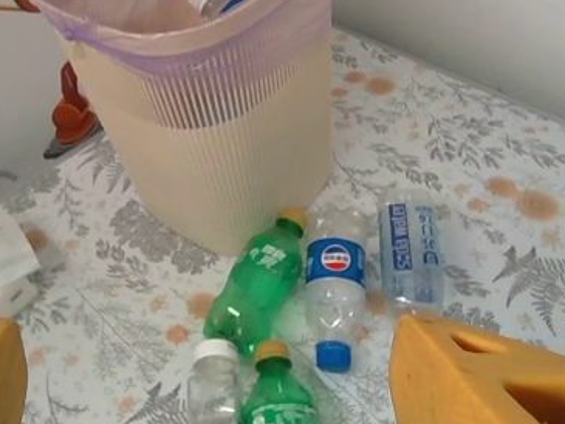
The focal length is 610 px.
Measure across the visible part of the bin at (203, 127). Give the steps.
Physical span ≈ 25.1 cm
Edge pixels: (105, 129), (330, 8)
Span in the image = √((330 − 105)² + (129 − 8)²) = 255 px
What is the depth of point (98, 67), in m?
0.54
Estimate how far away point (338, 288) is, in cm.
54.8
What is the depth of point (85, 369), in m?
0.60
